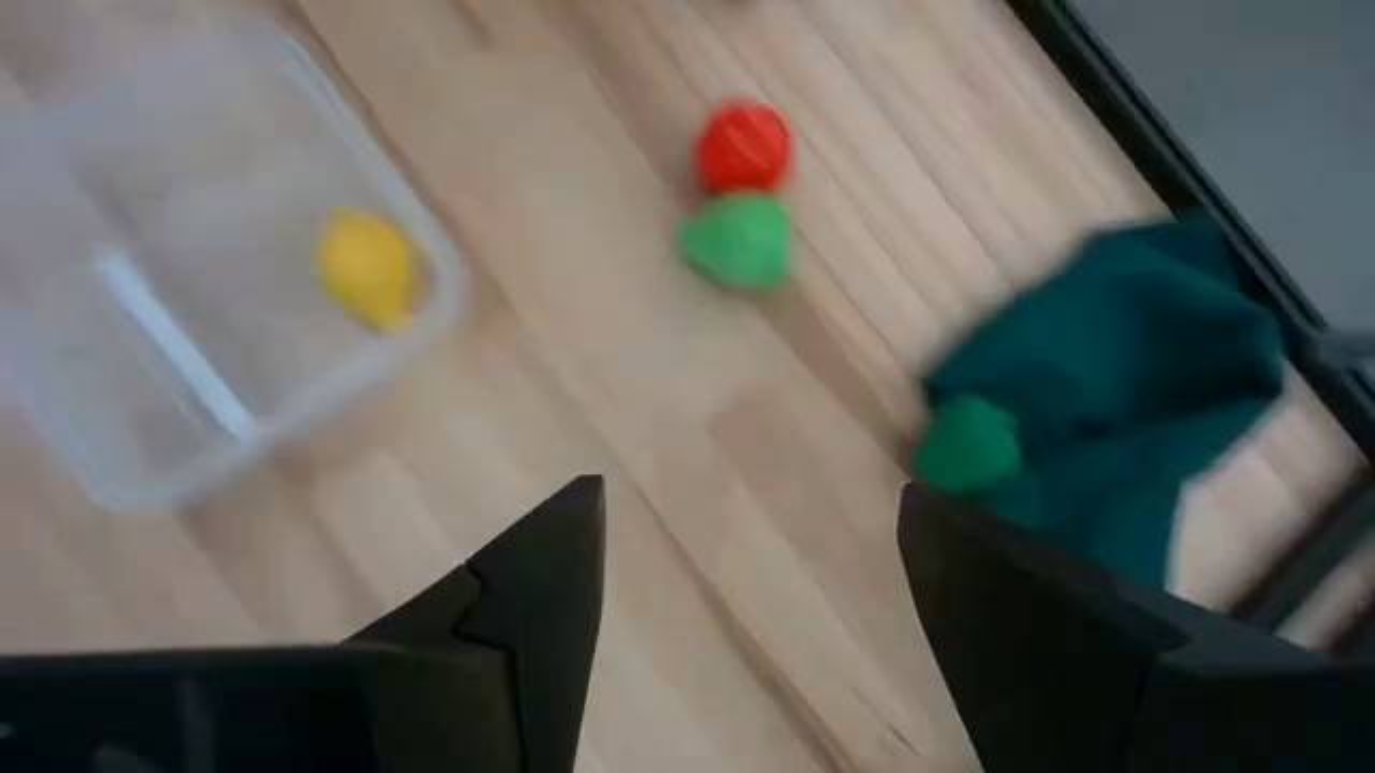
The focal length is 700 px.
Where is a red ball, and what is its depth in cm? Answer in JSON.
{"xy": [746, 138], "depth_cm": 37.0}
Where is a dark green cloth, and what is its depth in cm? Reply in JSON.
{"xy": [1129, 361], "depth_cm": 39.7}
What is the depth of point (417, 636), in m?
0.060
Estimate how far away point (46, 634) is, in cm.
31.2
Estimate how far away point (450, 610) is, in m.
0.065
